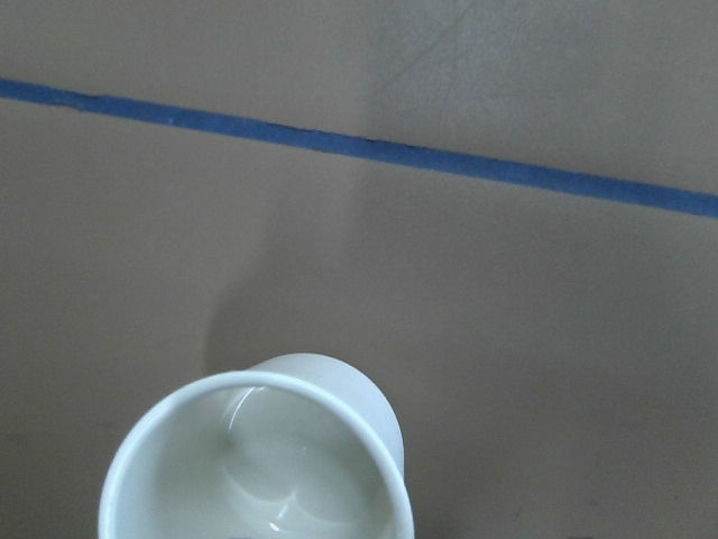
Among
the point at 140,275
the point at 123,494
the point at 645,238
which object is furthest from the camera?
the point at 140,275

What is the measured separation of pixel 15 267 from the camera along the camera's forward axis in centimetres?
24.7

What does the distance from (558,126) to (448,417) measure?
135 mm

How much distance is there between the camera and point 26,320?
24.6 cm

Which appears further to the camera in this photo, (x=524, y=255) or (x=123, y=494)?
(x=524, y=255)

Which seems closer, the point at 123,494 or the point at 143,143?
the point at 123,494

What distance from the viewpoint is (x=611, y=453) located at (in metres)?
0.22

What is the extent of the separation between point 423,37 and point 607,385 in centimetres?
17.2

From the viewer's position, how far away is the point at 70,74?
0.25 metres

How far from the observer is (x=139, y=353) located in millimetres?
241

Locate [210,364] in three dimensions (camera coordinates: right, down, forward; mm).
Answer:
(-69, 44, 238)

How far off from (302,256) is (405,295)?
1.95 inches

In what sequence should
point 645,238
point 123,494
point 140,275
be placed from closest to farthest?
1. point 123,494
2. point 645,238
3. point 140,275

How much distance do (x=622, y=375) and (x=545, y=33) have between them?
15.1 centimetres

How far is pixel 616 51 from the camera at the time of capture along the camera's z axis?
0.730 ft

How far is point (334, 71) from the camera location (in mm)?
234

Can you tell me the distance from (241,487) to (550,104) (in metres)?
0.21

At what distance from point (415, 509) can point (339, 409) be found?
9.7 centimetres

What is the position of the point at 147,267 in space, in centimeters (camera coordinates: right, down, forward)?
(-9.9, 0.0, 24.1)

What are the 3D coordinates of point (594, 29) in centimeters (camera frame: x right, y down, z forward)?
(10.1, -10.3, 22.4)

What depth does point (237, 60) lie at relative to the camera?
0.24m

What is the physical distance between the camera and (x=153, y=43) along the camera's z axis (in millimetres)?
242

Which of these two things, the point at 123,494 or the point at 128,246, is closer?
the point at 123,494
